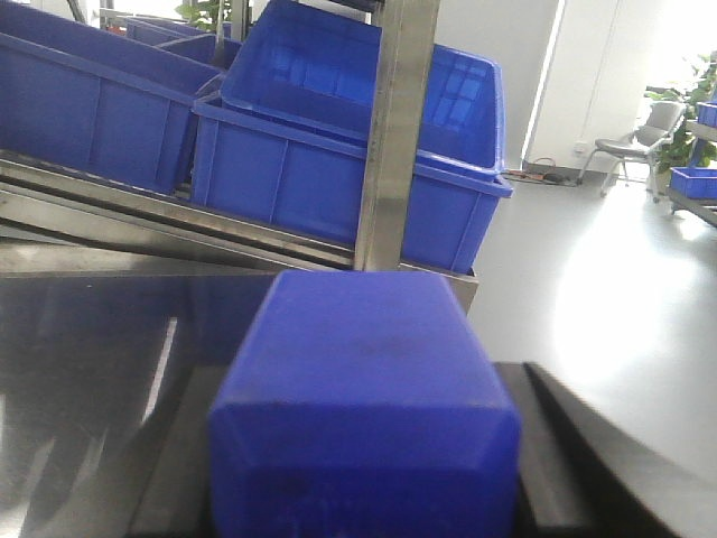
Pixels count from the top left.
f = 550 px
Prompt: How much distance separates the camera from the surface at <683, 295>? A rough figure will do. Don't use digits.
Response: Two thousand seven hundred ninety-three millimetres.

Prompt: Depth to the surface at <430, 182>, please. A rough figure will do. Don't use digits.
Response: Eight hundred twenty-one millimetres.

Prompt: Measure how far the surface at <683, 295> and the surface at <640, 376> are from each other. A rough figure will do. Don't use digits.
Response: One thousand twenty millimetres.

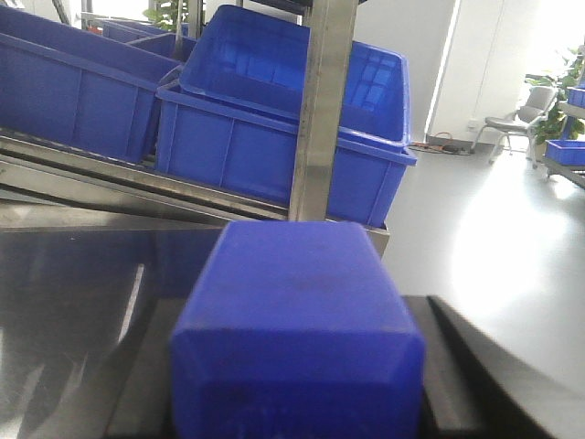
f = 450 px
Prompt: How much distance separates the camera from the surface at <160, 44>? A rough figure will do. Don't use digits.
Response: One thousand three hundred six millimetres.

Prompt: Depth to the surface at <275, 112>, please. A rough figure will do. Don't use digits.
Response: Eight hundred seven millimetres.

Prompt: Measure how far the surface at <342, 406> and the surface at <275, 112> are from each other. A rough figure will do. Don't use digits.
Response: Seven hundred sixty-two millimetres.

